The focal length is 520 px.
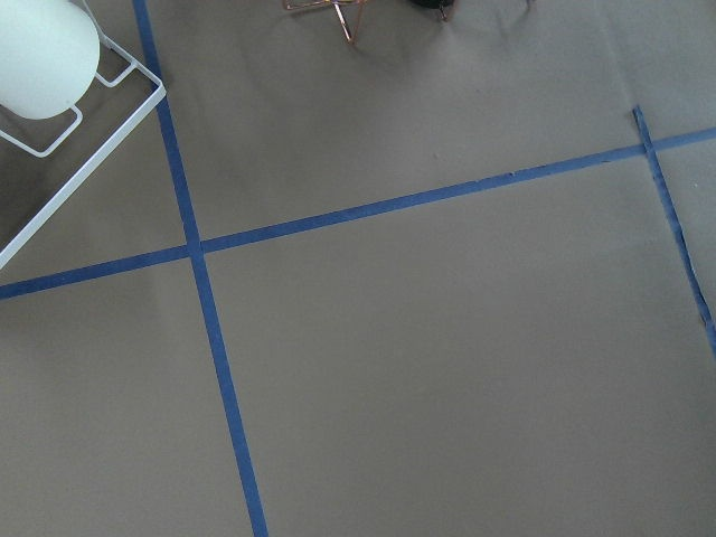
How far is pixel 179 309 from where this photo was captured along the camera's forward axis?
0.385 meters

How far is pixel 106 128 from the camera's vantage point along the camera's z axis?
39.4 cm

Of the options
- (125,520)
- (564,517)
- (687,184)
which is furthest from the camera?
(687,184)

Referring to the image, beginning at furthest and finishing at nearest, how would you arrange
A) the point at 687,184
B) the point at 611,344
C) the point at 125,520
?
the point at 687,184
the point at 611,344
the point at 125,520

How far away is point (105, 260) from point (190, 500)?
7.24 inches

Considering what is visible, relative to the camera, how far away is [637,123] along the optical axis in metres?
0.463

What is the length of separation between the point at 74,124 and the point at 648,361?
1.607 ft

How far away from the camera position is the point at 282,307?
39.6cm

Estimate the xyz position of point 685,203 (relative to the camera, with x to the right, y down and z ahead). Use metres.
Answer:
(0.289, -0.061, 0.458)

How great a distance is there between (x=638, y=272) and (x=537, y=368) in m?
0.124

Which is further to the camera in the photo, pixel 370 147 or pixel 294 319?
pixel 370 147

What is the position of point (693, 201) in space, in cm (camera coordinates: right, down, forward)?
(29.6, -6.2, 46.0)

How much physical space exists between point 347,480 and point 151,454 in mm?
142

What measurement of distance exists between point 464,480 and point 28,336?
1.103 feet

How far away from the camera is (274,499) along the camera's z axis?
376 mm

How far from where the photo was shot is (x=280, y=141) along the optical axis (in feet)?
1.358

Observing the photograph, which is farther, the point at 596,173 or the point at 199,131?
the point at 596,173

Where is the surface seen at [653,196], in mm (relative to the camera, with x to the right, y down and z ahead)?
(258, -66, 455)

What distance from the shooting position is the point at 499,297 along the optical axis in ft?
1.384

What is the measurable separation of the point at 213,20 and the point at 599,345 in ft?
1.348

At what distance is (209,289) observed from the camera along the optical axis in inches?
15.37

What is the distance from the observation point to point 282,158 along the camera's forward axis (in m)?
0.412

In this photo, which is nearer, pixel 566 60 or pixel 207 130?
pixel 207 130
